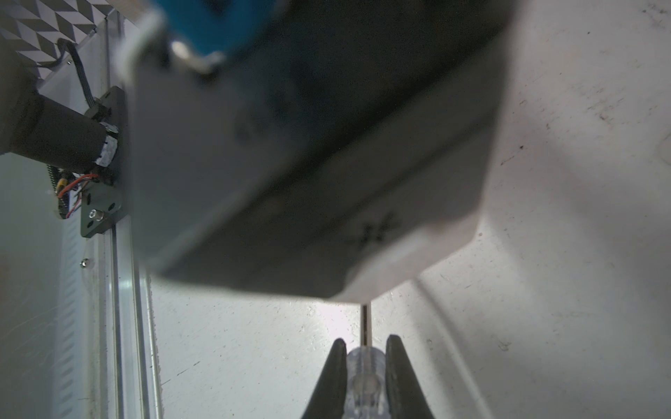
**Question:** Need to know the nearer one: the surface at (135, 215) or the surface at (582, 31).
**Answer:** the surface at (582, 31)

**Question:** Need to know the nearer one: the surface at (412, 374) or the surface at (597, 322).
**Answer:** the surface at (412, 374)

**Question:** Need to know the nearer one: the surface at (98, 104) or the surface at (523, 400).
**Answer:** the surface at (523, 400)

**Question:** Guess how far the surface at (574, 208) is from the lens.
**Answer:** around 5.0 inches

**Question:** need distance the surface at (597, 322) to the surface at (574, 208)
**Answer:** around 2.1 inches

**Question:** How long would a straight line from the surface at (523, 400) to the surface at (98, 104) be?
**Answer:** around 19.1 inches

